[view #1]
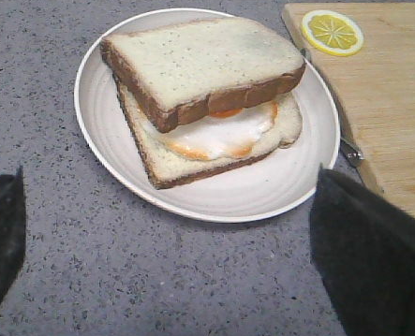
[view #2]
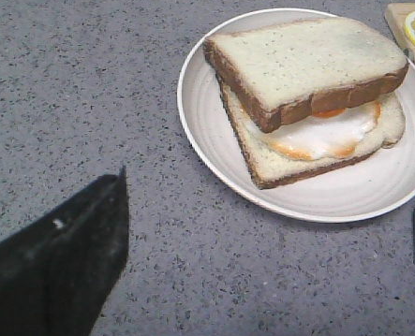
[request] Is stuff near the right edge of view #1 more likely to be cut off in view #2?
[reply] yes
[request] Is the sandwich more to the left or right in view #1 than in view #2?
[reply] left
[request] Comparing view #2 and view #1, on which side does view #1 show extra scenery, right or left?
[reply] right
